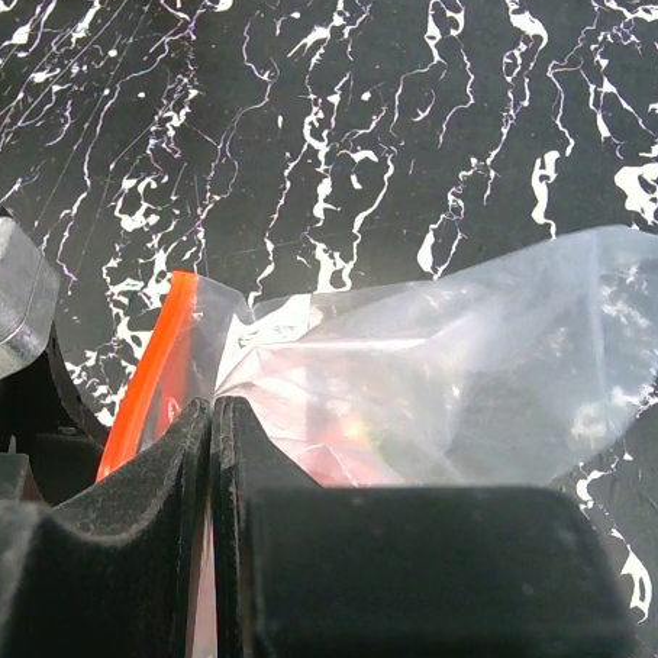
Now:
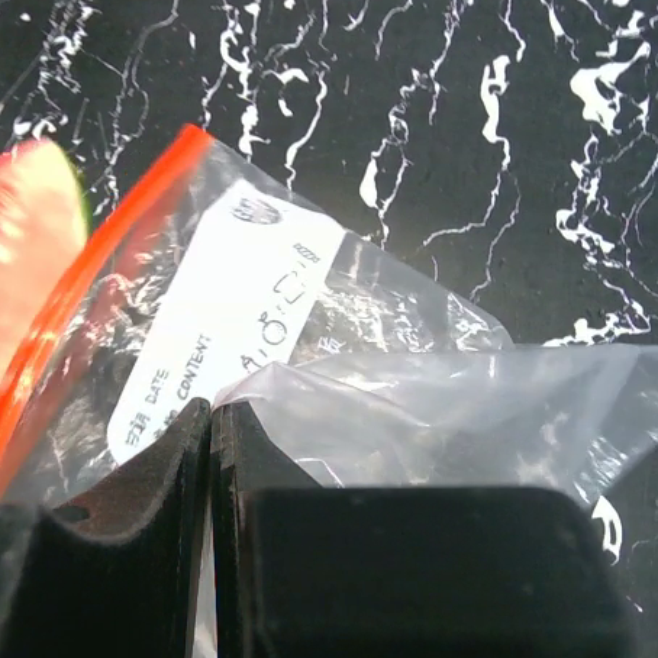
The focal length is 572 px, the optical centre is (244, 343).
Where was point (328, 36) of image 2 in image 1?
[397, 125]
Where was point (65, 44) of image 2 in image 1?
[173, 118]
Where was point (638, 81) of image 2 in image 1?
out of view
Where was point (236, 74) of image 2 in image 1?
[316, 151]
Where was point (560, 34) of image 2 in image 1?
[606, 135]
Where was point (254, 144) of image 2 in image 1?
[326, 210]
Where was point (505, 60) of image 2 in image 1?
[555, 154]
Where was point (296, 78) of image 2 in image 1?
[367, 158]
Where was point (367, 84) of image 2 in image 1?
[429, 167]
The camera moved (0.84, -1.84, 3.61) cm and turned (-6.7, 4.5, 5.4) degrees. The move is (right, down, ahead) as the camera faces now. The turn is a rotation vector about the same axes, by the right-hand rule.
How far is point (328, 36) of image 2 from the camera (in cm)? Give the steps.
Match in image 1: (397, 125)
Lens distortion: small
With the camera's turn undone = (397, 125) rotated by (6.7, -4.5, -5.4) degrees = (332, 37)
Disparity in x = 332 - 328 = 4 px, too small to triangulate
Depth ≈ 31.4 cm
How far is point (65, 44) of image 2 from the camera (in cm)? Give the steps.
Match in image 1: (173, 118)
Lens distortion: small
With the camera's turn undone = (173, 118) rotated by (6.7, -4.5, -5.4) degrees = (96, 43)
Disparity in x = 96 - 65 = 31 px
Pixels from centre = 96 - 244 = -148 px
Depth = (focal length × move right - pixels from centre × move ahead) / disparity = (572 × 0.84 - (-148) × 3.61) / 31 = (480.48 - (-534.28)) / 31 = 1014.76 / 31 = 32.7 cm
